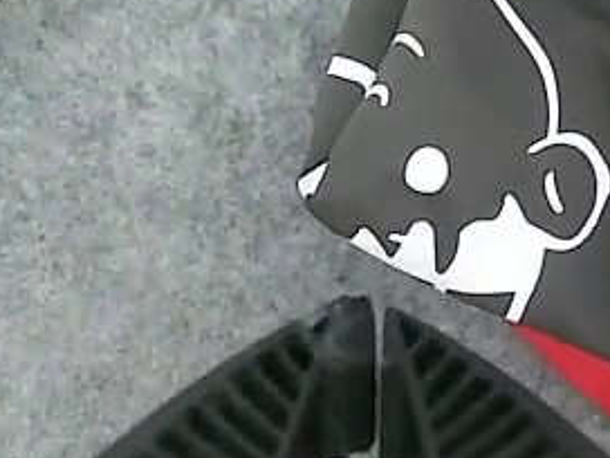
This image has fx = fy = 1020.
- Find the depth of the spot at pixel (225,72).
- It's about 0.271 m away.
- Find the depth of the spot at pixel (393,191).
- It's about 0.235 m away.
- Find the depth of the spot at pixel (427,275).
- It's about 0.247 m away.
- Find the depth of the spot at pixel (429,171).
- It's about 0.234 m away.
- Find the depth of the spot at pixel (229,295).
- It's about 0.281 m away.
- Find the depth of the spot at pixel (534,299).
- It's about 0.243 m away.
